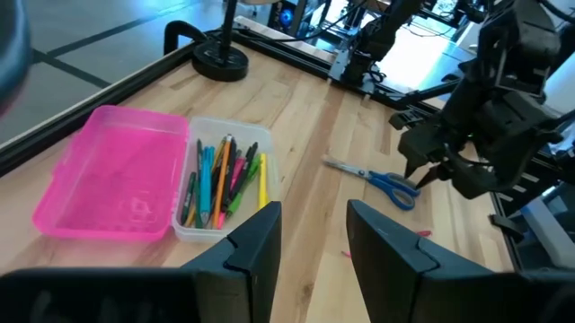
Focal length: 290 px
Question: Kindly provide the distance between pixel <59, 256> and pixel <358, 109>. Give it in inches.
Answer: Just about 24.4 in.

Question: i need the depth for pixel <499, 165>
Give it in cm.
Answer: Maybe 36.6 cm.

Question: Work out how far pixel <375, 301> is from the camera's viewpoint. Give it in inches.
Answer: Estimated at 3.1 in.

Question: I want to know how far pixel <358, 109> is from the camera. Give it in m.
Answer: Roughly 0.709 m.

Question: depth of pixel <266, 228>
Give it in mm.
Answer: Maybe 80 mm.

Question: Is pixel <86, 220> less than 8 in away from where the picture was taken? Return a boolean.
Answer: False

